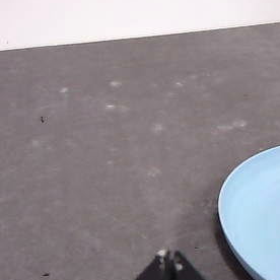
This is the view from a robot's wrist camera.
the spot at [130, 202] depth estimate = 0.366 meters
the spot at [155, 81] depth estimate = 0.601 meters
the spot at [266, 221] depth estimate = 0.325 meters
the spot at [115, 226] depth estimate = 0.339 meters
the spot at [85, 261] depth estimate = 0.308 meters
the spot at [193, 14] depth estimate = 0.784 meters
